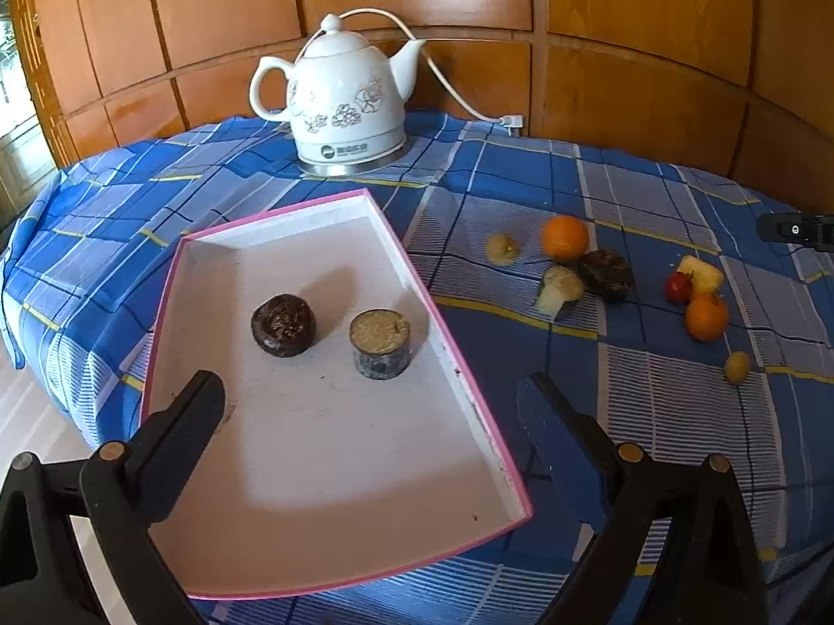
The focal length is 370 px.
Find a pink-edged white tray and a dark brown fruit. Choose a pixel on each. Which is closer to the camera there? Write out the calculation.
Pink-edged white tray: pixel (331, 476), depth: about 17.0 cm
Dark brown fruit: pixel (282, 324), depth: about 22.5 cm
Depths: 17.0 < 22.5
Closer: pink-edged white tray
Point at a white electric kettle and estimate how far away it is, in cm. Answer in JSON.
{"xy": [348, 93], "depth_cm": 37.9}
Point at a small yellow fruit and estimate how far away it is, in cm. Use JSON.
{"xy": [502, 252], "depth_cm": 26.9}
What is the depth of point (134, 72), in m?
0.699
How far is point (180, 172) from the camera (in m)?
0.551
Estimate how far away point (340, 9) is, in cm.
48.6
